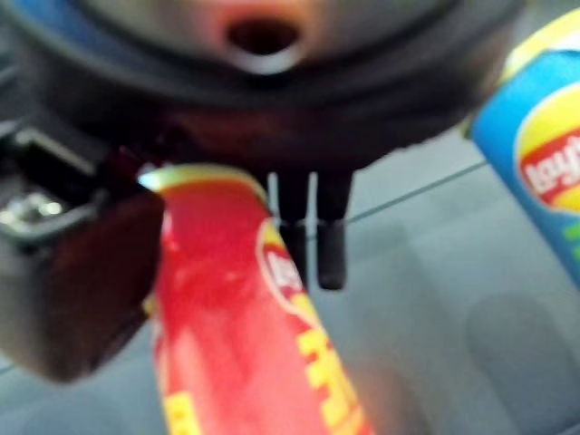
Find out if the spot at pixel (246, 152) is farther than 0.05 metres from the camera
Yep.
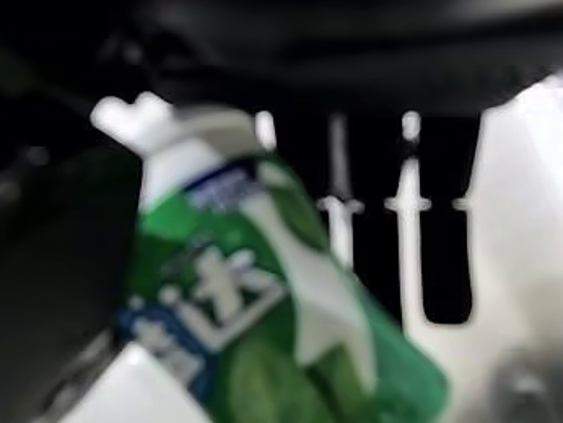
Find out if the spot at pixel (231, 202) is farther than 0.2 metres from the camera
Nope.
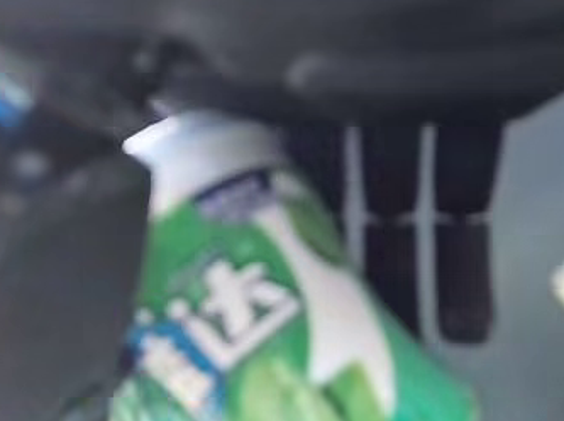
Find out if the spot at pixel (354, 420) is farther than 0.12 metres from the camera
Nope.
